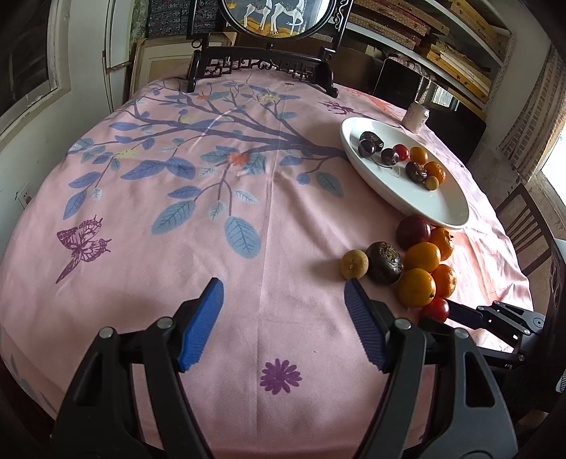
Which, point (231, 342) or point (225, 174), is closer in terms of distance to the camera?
point (231, 342)

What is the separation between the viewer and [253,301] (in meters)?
0.146

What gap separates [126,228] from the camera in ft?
0.504

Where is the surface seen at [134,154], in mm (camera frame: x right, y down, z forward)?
(-184, -86, 214)

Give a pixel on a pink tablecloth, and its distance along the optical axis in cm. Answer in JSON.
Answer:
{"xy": [212, 219], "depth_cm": 18.1}

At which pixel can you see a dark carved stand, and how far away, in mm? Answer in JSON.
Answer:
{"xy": [262, 67], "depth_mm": 448}

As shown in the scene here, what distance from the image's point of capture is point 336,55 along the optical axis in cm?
91.9

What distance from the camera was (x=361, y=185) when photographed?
0.850 feet

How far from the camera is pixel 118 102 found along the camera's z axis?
0.937 m

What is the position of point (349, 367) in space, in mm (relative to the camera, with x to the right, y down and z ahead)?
(47, 102, 125)

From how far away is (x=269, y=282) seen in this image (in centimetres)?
15.8

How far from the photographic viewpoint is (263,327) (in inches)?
5.35

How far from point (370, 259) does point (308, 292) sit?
6.1cm

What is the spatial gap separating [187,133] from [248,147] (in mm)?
90

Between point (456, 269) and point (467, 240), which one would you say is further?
point (467, 240)

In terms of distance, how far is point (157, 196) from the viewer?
18.3 centimetres

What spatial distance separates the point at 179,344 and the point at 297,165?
9.07 inches

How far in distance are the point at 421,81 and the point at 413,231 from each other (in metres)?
1.309

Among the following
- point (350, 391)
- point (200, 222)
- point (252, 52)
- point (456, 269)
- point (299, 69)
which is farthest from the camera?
point (299, 69)
